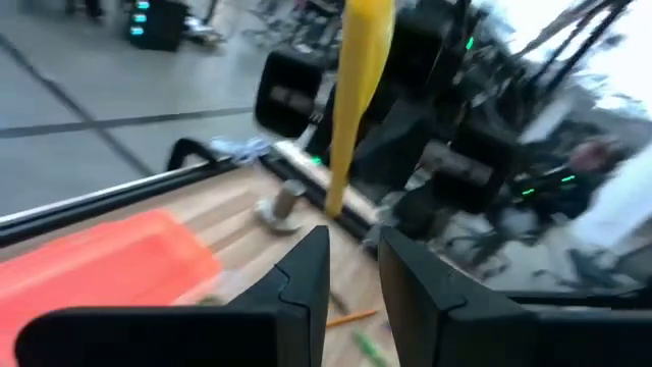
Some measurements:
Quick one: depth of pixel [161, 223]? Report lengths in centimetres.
47.8 centimetres

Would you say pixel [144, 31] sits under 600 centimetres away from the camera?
Yes

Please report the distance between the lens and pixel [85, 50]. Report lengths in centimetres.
264.8 centimetres

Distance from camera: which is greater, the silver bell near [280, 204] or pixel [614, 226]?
Pixel [614, 226]

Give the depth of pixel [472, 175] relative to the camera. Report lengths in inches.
9.0 inches

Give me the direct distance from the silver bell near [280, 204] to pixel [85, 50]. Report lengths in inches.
118.0 inches

